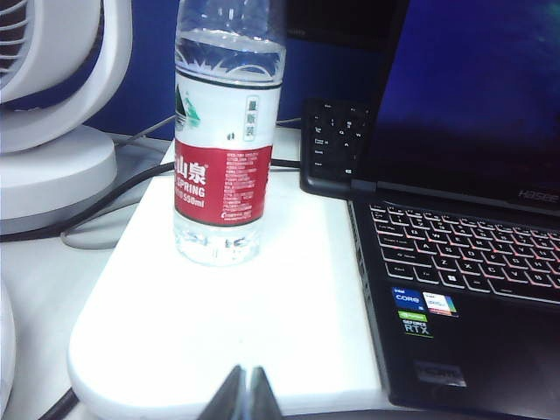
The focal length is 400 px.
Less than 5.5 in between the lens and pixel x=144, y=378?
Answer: no
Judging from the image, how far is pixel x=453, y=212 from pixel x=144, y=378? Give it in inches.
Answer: 11.8
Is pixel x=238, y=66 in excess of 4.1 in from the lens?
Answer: yes
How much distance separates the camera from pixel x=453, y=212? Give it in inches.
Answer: 14.8
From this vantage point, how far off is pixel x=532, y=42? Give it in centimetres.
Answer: 31.8
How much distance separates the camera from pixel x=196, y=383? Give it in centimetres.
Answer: 19.7
